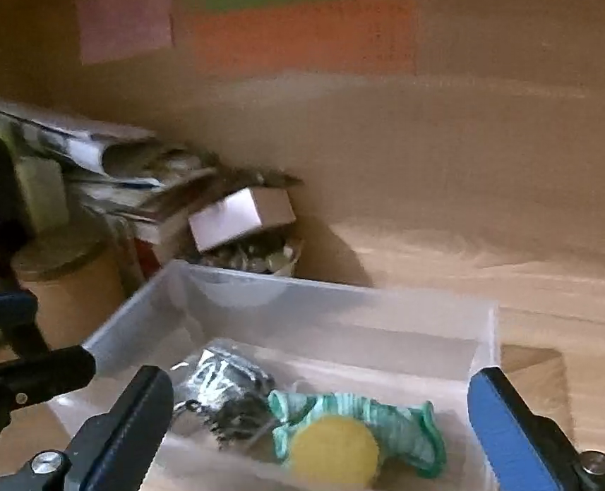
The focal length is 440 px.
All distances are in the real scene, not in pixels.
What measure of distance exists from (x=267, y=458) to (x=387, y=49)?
312mm

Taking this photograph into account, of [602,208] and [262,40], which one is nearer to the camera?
[602,208]

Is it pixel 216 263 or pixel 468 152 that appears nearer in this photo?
pixel 468 152

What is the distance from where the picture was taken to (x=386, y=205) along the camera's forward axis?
0.38 m

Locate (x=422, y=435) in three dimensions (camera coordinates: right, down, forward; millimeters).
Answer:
(70, 112, 234)

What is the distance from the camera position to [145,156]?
38.8 centimetres

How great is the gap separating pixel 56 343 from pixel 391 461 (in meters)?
0.28

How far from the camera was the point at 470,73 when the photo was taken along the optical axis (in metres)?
0.30

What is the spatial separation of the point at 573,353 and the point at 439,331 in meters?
0.14

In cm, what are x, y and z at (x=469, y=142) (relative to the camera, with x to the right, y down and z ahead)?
(13.3, -8.3, 32.4)

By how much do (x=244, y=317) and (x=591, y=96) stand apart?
12.88 inches

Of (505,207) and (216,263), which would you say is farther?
(216,263)

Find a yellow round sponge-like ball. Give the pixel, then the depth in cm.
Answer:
(334, 453), 20.6 cm

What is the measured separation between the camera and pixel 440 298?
0.914ft

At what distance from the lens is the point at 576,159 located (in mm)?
290

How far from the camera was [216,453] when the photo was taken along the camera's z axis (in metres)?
0.18

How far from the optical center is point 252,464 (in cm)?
18.0

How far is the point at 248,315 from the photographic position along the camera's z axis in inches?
13.57
